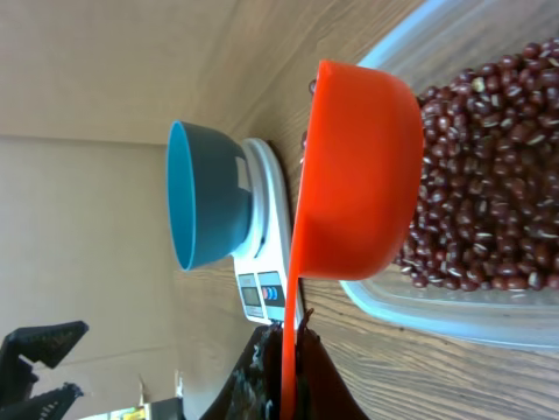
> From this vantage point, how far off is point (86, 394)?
105.6 cm
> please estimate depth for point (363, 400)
30.1 cm
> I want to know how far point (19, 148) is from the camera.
102.5 cm
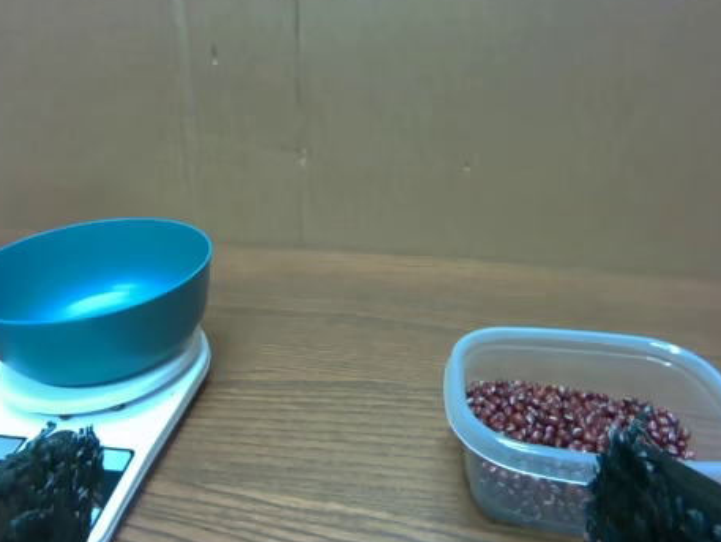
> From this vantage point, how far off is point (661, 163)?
54.0 cm
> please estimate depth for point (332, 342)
45.6 cm
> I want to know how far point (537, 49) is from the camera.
51.6 cm
